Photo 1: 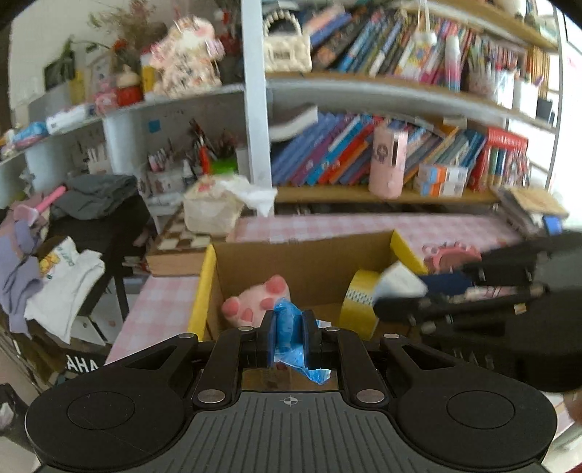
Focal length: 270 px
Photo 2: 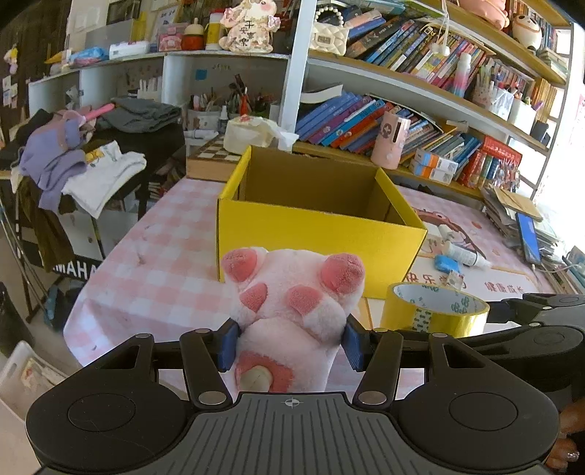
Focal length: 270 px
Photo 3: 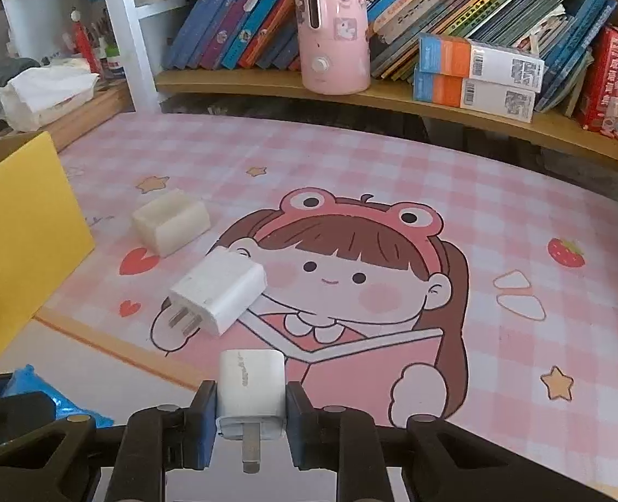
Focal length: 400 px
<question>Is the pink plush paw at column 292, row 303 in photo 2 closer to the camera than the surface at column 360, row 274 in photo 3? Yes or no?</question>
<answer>Yes</answer>
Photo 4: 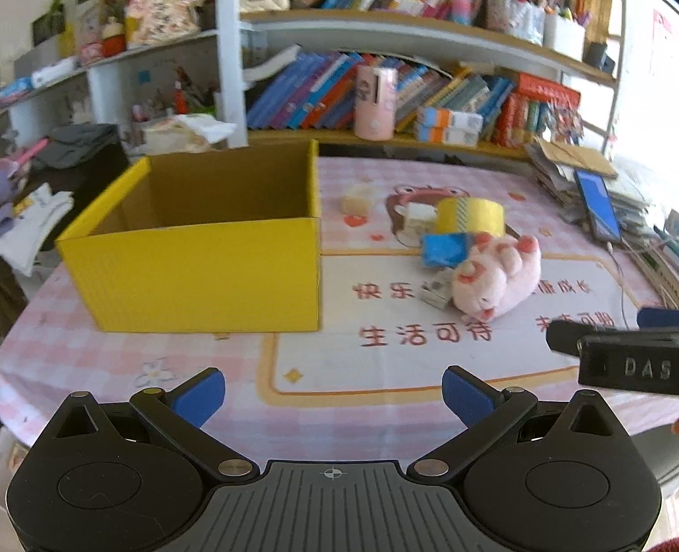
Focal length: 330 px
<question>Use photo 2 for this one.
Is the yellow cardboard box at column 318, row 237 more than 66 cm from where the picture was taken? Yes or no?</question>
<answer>No</answer>
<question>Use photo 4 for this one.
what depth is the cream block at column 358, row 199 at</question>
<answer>About 47.3 cm</answer>
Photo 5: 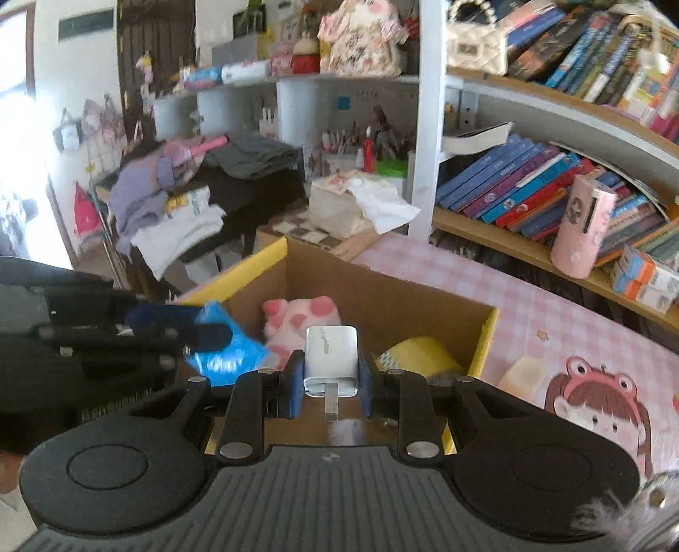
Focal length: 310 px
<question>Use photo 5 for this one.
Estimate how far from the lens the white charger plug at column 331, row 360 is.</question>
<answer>About 13.0 cm</answer>
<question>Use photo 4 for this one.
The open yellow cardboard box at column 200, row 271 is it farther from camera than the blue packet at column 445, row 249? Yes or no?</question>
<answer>No</answer>
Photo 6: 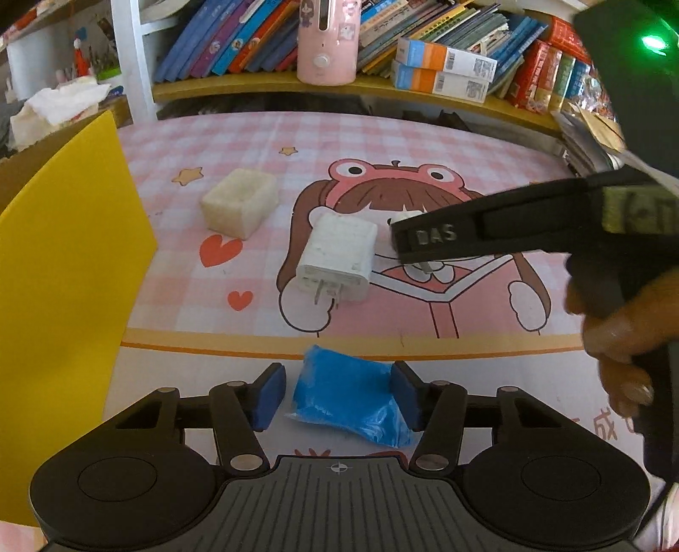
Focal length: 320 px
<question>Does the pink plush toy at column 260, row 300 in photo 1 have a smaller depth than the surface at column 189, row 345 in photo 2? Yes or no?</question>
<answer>No</answer>
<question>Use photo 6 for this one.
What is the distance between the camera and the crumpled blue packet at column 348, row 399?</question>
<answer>About 15.0 cm</answer>
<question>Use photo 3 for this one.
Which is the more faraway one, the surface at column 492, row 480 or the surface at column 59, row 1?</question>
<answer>The surface at column 59, row 1</answer>
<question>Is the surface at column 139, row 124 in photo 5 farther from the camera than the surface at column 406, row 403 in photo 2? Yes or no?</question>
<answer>Yes</answer>
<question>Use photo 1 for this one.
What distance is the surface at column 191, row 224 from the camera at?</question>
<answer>About 45.8 cm</answer>
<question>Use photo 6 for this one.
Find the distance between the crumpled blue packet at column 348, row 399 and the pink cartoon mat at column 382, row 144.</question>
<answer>About 30.0 cm</answer>
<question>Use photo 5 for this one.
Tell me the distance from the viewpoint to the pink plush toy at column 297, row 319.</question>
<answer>About 31.0 cm</answer>
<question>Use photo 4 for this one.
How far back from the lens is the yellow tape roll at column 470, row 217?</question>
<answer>About 36.2 cm</answer>
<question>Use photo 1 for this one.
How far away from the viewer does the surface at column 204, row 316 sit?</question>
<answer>About 24.4 cm</answer>
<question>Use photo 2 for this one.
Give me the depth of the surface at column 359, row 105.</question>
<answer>About 72.6 cm</answer>
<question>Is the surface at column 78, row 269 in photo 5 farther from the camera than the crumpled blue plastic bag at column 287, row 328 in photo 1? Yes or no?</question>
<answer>Yes</answer>
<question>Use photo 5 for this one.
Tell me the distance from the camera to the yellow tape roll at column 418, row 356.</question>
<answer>About 25.8 cm</answer>
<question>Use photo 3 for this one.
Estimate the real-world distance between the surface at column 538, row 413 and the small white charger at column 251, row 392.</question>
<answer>About 18.3 cm</answer>
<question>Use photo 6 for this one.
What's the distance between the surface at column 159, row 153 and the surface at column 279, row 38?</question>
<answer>About 26.5 cm</answer>
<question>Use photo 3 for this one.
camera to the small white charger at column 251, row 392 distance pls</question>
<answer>About 12.4 cm</answer>
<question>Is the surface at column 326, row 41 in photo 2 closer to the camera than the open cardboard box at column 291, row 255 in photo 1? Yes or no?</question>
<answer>No</answer>
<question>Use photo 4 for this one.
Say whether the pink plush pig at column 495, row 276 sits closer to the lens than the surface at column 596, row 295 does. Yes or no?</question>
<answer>Yes</answer>
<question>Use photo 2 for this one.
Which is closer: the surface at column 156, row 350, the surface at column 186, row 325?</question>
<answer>The surface at column 156, row 350</answer>
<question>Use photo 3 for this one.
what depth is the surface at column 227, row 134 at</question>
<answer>About 48.8 cm</answer>
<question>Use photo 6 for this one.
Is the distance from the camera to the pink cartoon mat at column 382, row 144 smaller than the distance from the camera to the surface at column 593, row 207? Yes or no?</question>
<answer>No</answer>
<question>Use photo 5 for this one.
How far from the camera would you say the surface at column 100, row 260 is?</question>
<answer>About 196.8 cm</answer>
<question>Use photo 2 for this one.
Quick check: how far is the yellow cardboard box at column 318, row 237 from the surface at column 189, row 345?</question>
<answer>About 22.6 cm</answer>
